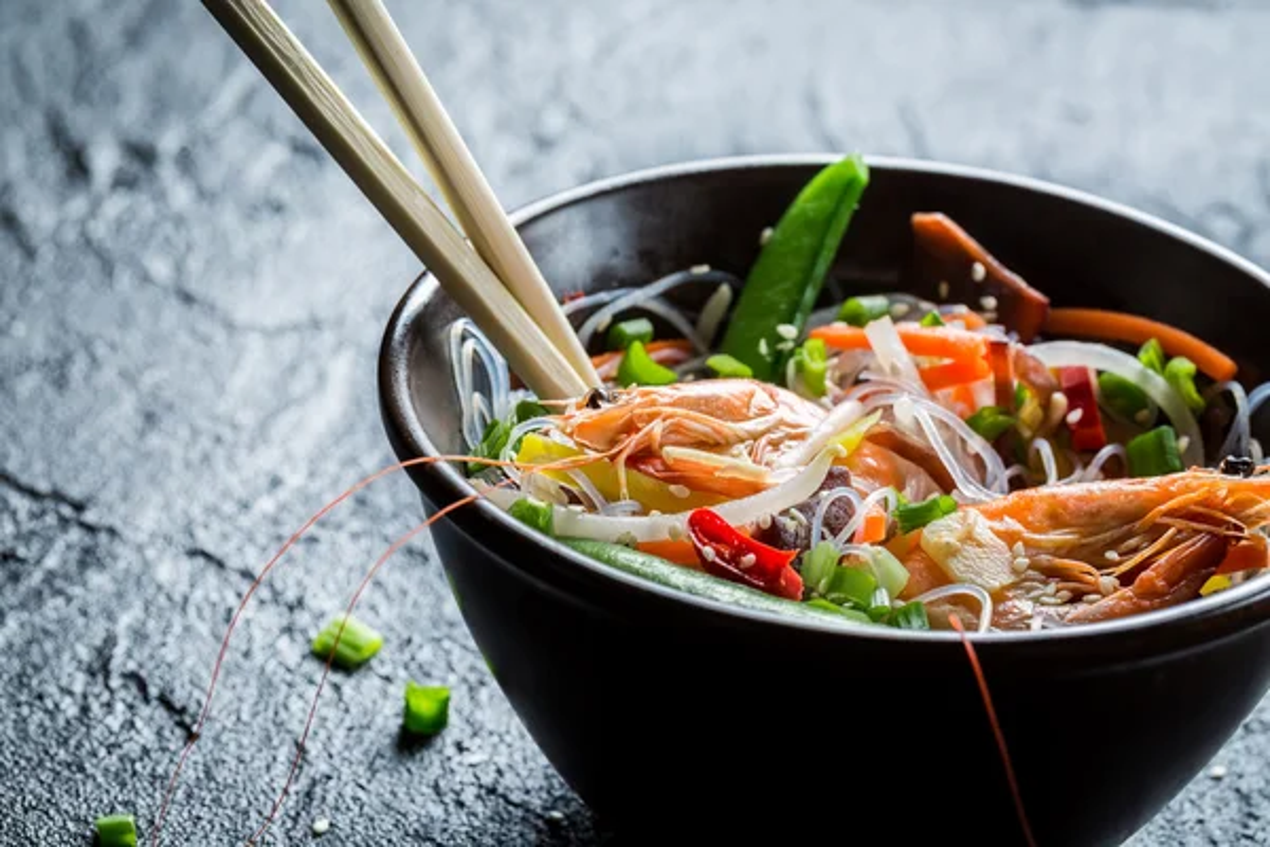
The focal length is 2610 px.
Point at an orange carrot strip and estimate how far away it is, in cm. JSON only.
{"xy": [1141, 335], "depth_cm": 46.2}
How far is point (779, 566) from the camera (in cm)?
38.7
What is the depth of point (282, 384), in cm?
58.2
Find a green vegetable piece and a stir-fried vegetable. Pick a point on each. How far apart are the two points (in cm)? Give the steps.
Green vegetable piece: at (699, 581), depth ≈ 38.1 cm
Stir-fried vegetable: at (794, 267), depth ≈ 46.9 cm
Offset in the image plane ≈ 5.5 cm
Depth offset = 46.9 - 38.1 = 8.8 cm
Straight-line distance = √(offset in the image plane² + depth offset²) = √(5.5² + 8.8²) = 10.4 cm
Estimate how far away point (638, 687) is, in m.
0.37
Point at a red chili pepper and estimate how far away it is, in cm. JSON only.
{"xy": [741, 555], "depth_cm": 38.8}
